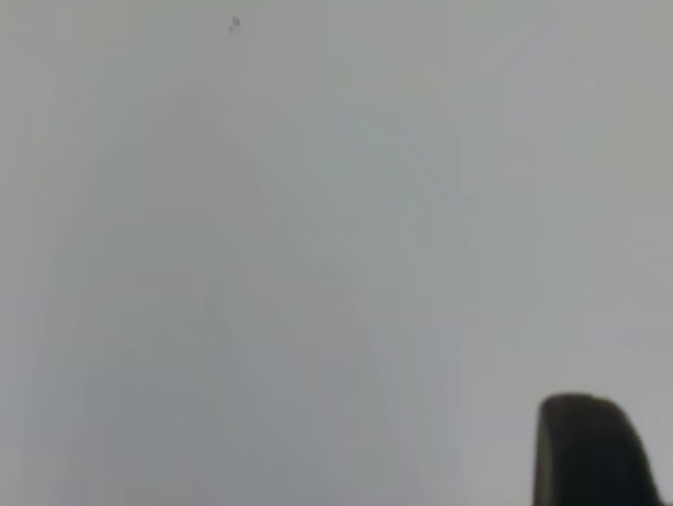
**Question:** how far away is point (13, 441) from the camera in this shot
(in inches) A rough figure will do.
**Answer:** Roughly 19 in from the viewpoint.

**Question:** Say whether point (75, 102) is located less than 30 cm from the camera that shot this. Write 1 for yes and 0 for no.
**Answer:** 0

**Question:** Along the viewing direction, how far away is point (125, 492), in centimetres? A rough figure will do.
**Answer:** 48 cm, roughly.

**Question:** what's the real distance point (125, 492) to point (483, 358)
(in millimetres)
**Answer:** They're about 143 mm apart.

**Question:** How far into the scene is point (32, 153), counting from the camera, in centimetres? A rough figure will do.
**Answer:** 54 cm.

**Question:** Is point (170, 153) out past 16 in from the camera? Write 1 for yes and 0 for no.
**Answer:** 1

